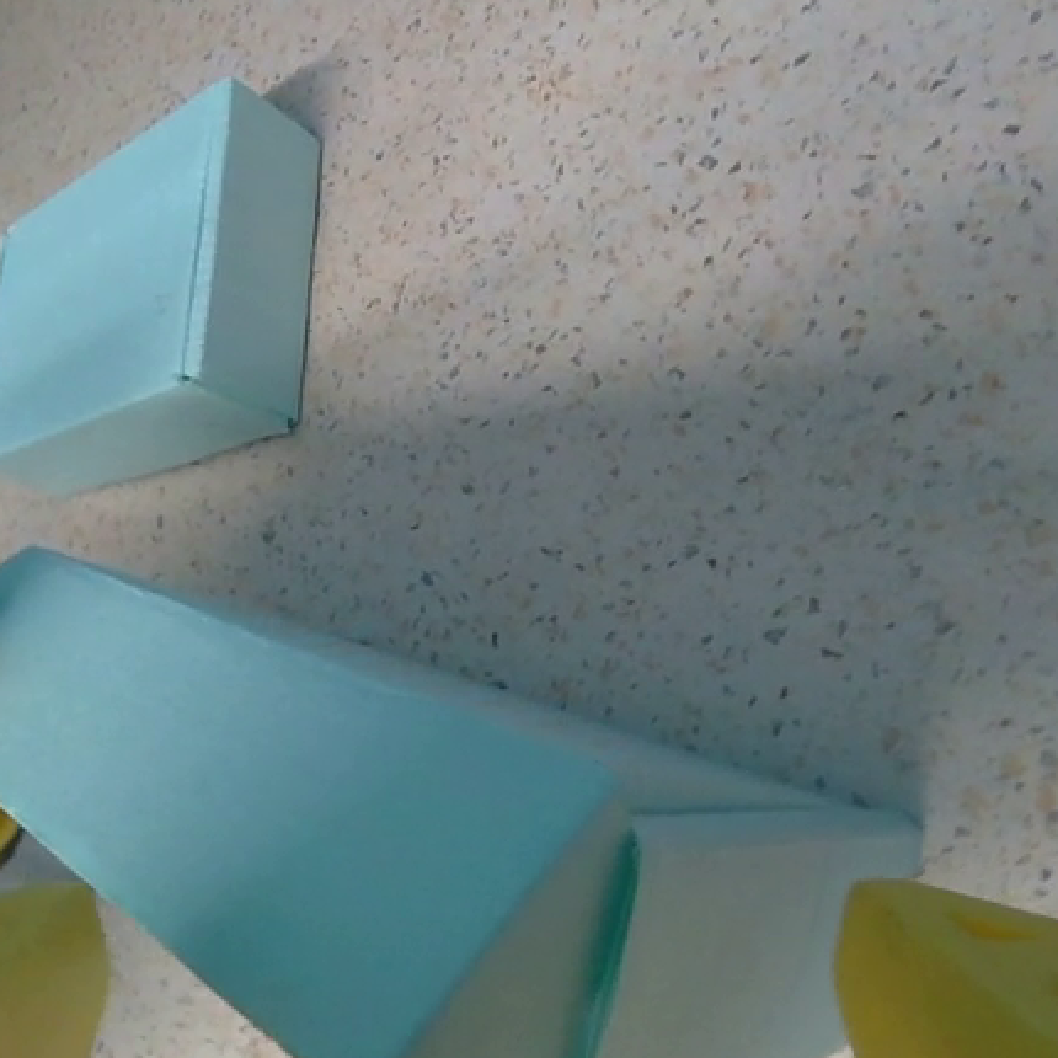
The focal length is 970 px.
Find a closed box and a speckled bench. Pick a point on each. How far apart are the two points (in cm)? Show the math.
Closed box: pixel (131, 281), depth ≈ 31.0 cm
Speckled bench: pixel (771, 343), depth ≈ 20.7 cm
Difference in the image plane ≈ 17.8 cm
Depth difference = 31.0 - 20.7 = 10.3 cm
Distance = sqrt(difference in the image plane^2 + depth difference^2) = sqrt(17.8^2 + 10.3^2) = 20.6 cm
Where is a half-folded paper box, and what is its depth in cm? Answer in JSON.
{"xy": [303, 835], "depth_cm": 11.1}
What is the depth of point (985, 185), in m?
0.184
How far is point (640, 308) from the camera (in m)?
0.231
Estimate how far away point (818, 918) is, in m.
0.142
